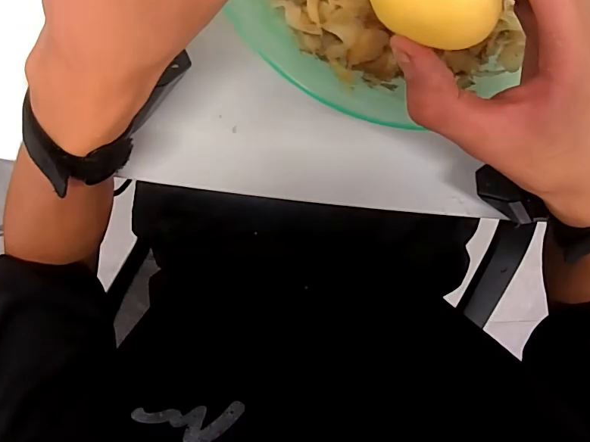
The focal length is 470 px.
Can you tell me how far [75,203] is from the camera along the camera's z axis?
26.3cm

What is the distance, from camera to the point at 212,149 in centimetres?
31.0

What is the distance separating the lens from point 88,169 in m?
0.212

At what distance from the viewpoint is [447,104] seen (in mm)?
168

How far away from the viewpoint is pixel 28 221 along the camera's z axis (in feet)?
0.896

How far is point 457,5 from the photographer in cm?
14.2

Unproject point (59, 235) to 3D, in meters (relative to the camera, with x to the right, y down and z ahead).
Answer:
(-0.153, 0.014, 0.279)

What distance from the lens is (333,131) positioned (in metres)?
0.308

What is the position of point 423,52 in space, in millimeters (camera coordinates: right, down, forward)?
(49, -61, 161)

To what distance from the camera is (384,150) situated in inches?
12.44

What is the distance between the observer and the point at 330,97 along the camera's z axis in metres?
0.216
